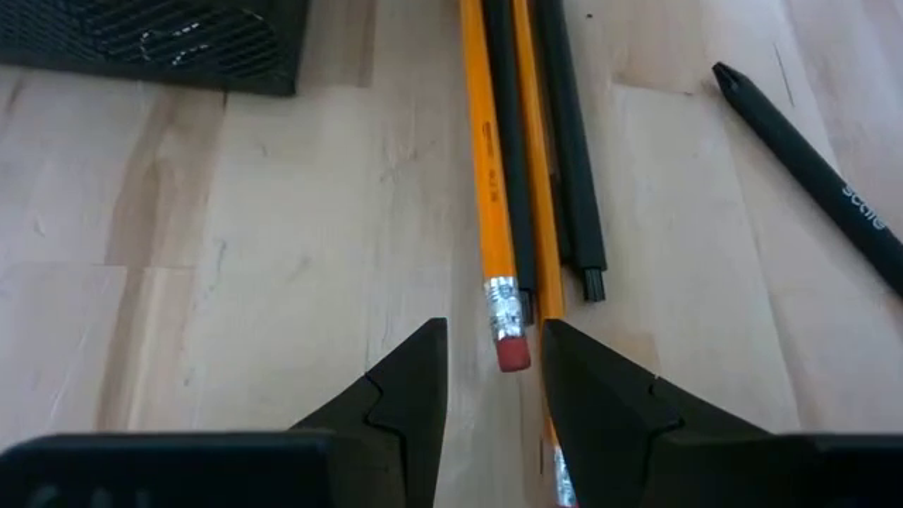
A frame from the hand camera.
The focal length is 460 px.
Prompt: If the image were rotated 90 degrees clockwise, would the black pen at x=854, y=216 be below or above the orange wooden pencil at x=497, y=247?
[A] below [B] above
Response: [A]

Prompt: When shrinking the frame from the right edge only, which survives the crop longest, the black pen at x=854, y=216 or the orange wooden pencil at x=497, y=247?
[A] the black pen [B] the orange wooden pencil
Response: [B]

